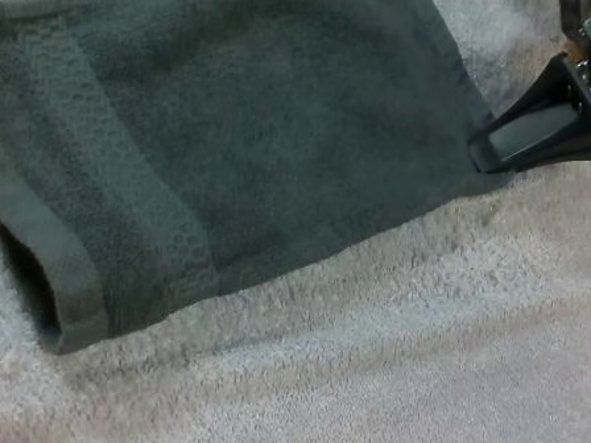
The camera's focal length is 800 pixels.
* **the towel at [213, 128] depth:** 36.1 cm
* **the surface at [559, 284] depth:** 45.6 cm
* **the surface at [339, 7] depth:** 40.4 cm
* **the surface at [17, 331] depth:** 31.1 cm
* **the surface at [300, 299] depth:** 37.1 cm
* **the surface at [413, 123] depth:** 41.6 cm
